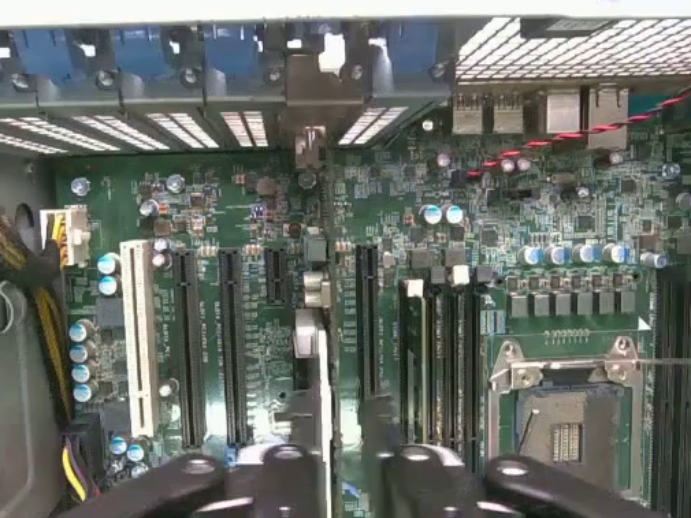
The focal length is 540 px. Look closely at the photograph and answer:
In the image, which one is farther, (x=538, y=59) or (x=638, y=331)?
(x=638, y=331)

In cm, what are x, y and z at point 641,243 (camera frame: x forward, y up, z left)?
(26.3, 0.7, -14.0)

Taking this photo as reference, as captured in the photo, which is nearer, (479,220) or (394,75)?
(394,75)

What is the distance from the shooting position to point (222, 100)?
0.132 metres

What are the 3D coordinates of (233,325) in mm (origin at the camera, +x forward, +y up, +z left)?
(243, -31, 51)

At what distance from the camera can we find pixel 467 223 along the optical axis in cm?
25.2

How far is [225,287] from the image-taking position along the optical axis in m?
0.241

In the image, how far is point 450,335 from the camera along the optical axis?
0.252 m

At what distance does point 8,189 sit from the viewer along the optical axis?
201mm

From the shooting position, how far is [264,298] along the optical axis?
244 millimetres

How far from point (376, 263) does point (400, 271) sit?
0.015m

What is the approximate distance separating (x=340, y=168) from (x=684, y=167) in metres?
0.164

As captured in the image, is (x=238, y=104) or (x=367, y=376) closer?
(x=238, y=104)

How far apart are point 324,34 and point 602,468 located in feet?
0.808

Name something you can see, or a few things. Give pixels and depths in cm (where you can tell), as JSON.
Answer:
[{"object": "empty processor socket", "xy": [564, 427], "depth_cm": 26.5}, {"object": "gpu", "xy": [308, 331]}]

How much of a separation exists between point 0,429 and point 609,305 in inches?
10.32

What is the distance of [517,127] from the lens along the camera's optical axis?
0.771ft

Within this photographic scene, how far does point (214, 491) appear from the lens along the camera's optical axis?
0.317 feet
